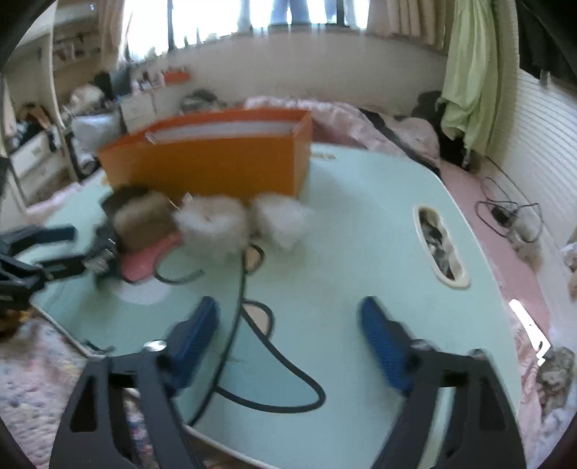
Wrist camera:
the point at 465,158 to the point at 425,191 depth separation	44.2 cm
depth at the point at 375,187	22.9 cm
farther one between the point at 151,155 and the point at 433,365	the point at 151,155
